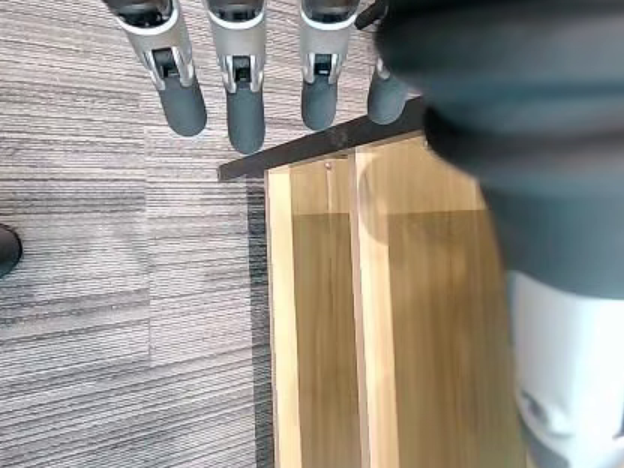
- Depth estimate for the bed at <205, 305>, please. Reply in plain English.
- I'd need a view that shows the bed, and this one doesn't.
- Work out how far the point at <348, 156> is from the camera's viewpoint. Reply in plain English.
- The depth at the point at <348, 156> is 39.9 cm.
